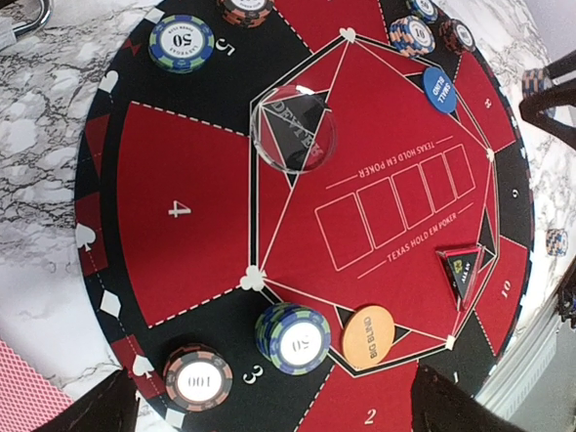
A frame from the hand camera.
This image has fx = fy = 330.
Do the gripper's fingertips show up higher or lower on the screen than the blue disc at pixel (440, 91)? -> The gripper's fingertips are lower in the image.
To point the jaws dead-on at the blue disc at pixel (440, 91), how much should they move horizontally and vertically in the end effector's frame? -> It's 16.2 centimeters right and 8.6 centimeters up.
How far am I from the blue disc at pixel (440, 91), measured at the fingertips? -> About 29.9 centimeters.
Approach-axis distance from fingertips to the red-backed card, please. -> 2.2 centimeters in the pointing direction.
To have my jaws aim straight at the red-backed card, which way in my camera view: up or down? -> Direction: down.
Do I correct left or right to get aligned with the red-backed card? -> For the red-backed card, it's left.
